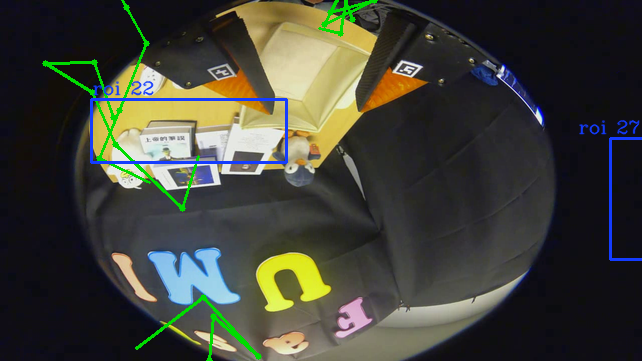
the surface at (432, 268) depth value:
0.560 m
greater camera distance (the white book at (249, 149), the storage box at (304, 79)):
The white book
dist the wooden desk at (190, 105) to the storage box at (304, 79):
0.338 m
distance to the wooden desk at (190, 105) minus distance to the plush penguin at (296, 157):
-0.240 m
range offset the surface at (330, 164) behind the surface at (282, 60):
0.840 m
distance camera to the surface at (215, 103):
0.359 m
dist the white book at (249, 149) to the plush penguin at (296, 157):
0.166 m
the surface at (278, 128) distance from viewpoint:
0.484 m
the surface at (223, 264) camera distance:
0.507 m
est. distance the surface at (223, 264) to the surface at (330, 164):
0.958 m
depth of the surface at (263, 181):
0.829 m
